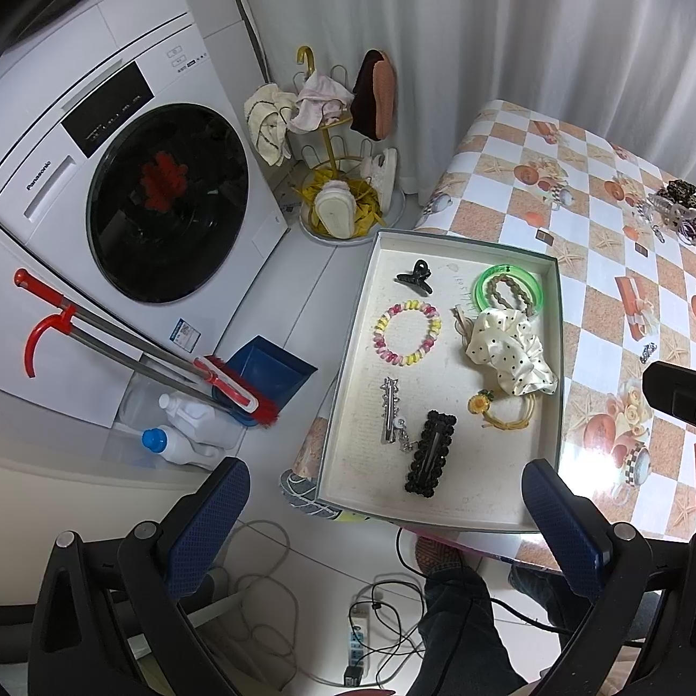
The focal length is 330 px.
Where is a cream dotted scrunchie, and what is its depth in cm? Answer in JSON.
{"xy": [510, 348], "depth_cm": 27.4}
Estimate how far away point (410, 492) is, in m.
0.290
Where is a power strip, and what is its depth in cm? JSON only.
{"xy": [360, 637], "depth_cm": 66.9}
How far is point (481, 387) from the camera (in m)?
0.321
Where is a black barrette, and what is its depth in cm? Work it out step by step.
Location: (429, 453)
Edge pixels: (418, 494), (444, 413)
Apparent size = √((444 − 418)² + (494 − 413)²) = 85 px
Physical size ≈ 8.1 cm
Distance = focal length × physical size / apparent size = 330 × 8.1 / 85 = 31.4 cm
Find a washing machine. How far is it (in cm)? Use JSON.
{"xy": [130, 177], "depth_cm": 43.4}
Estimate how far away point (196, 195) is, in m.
0.635
